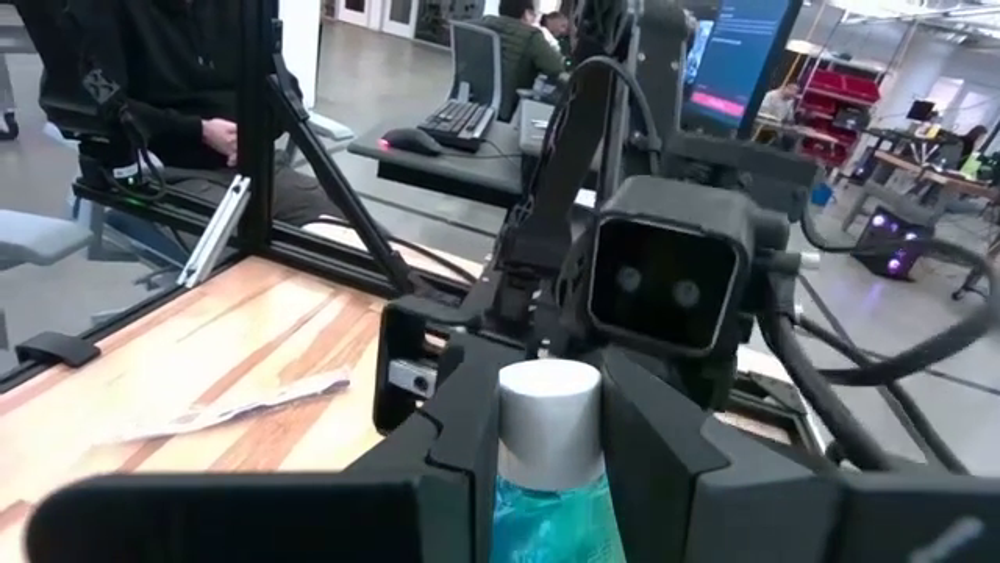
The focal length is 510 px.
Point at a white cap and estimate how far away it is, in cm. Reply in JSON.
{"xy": [550, 388], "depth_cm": 9.5}
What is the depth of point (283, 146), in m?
0.630
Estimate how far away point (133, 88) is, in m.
1.185
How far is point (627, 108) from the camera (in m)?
0.324
